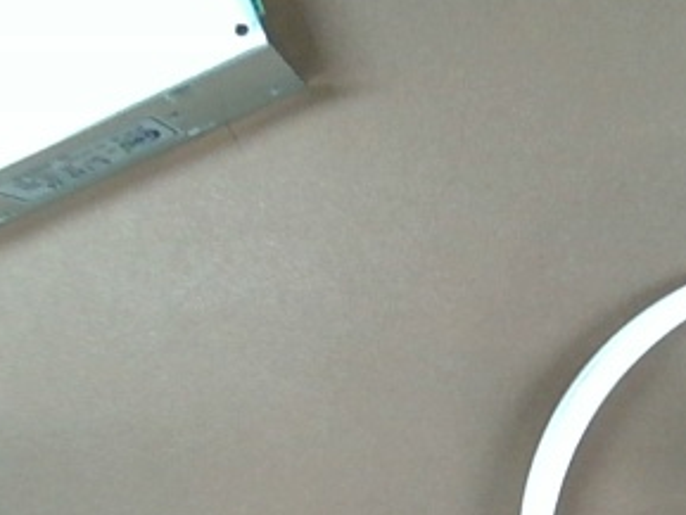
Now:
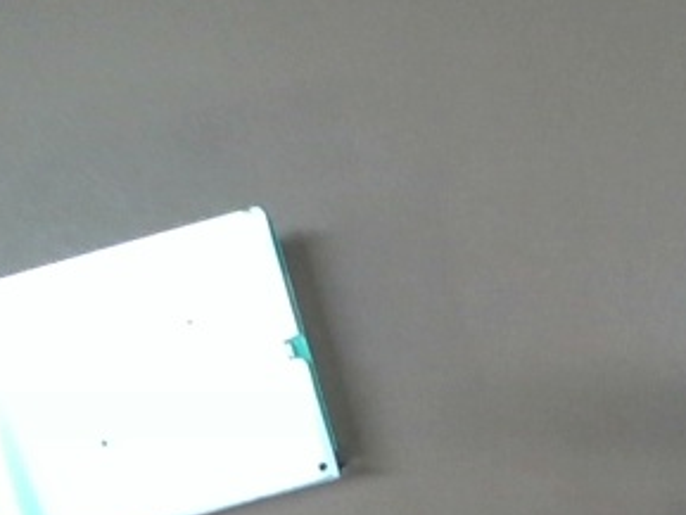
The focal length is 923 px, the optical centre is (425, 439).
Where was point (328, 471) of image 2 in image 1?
[253, 38]
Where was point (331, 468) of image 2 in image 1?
[256, 36]
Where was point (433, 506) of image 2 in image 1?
[433, 133]
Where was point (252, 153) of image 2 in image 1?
out of view
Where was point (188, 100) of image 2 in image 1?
out of view
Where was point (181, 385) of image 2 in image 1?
out of view
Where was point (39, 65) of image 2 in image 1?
out of view
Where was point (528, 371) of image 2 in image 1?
out of view
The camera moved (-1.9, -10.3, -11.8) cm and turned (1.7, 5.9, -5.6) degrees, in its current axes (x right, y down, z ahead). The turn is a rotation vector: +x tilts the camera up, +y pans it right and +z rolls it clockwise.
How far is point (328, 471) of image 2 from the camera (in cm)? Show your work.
Match in image 1: (253, 38)
Lens distortion: small
With the camera's turn undone = (253, 38) rotated by (-1.7, -5.9, 5.6) degrees = (195, 42)
Parallax in y = 42 - 471 = -429 px
Pixels from centre = 42 - 439 = -397 px
Depth = (focal length · move down - pixels from centre · move ahead) / parallax = (923 · (-10.3) - (-397) · (-11.8)) / (-429) = (-9506.9 - 4684.6) / (-429) = -14191.5 / (-429) = 33.1 cm
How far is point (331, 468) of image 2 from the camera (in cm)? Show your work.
Match in image 1: (256, 36)
Lens distortion: small
With the camera's turn undone = (256, 36) rotated by (-1.7, -5.9, 5.6) degrees = (198, 40)
Parallax in y = 40 - 468 = -428 px
Pixels from centre = 40 - 439 = -399 px
Depth = (focal length · move down - pixels from centre · move ahead) / parallax = (923 · (-10.3) - (-399) · (-11.8)) / (-428) = (-9506.9 - 4708.2) / (-428) = -14215.1 / (-428) = 33.2 cm
